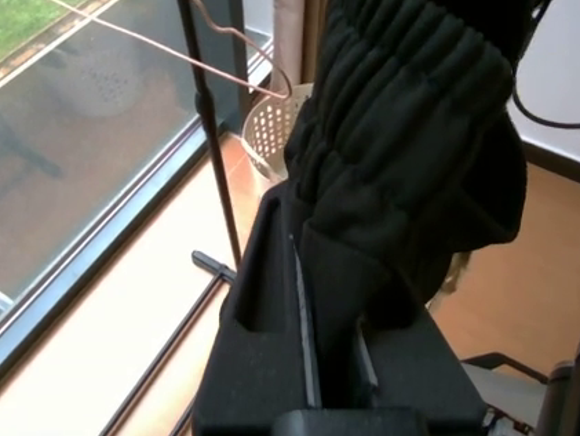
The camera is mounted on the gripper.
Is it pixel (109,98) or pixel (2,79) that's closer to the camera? The nearer one is pixel (2,79).
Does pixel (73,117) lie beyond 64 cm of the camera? Yes.
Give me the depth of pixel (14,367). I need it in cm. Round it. I'd say 123 cm.
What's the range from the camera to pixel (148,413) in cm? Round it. 120 cm, roughly.
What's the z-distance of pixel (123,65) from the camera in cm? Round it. It's 129 cm away.
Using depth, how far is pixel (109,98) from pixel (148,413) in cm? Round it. Roughly 89 cm.
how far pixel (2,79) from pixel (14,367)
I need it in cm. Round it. 78 cm
